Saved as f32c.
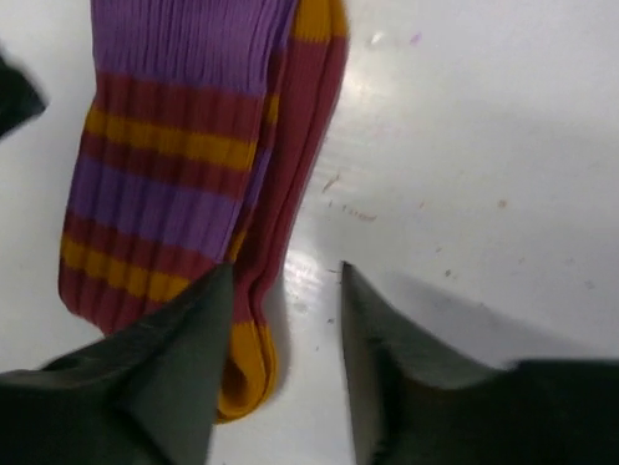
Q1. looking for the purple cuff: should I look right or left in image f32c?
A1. left

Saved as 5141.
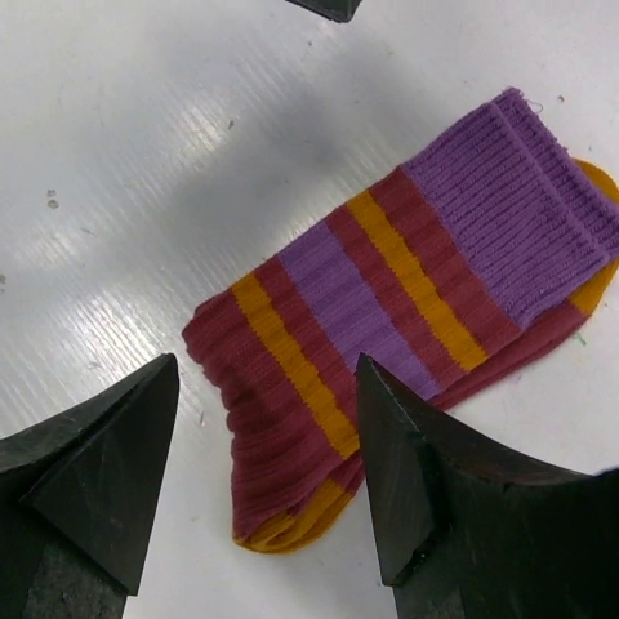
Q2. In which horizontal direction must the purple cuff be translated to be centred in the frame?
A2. left

